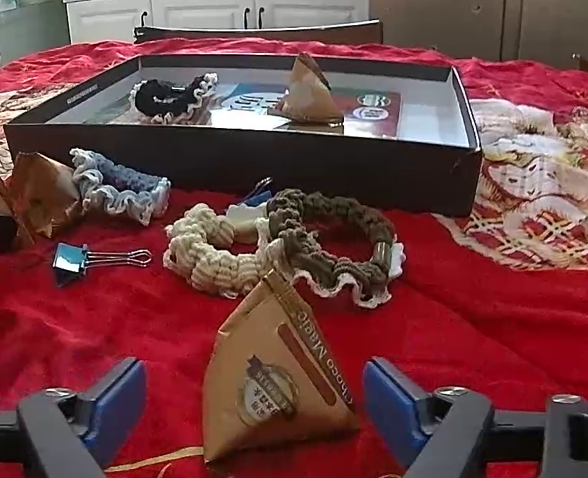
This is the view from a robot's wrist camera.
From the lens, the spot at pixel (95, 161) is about 28.3 centimeters away.
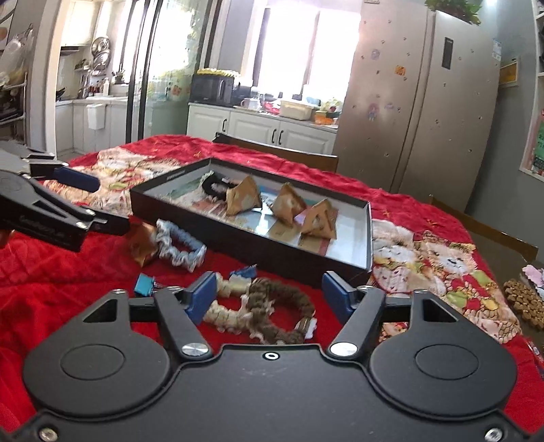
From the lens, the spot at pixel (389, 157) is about 129.4 centimeters away.
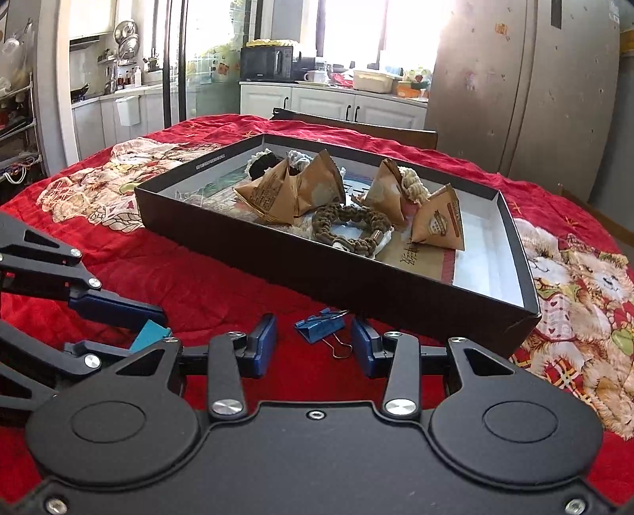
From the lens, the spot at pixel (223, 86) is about 193.4 centimeters away.
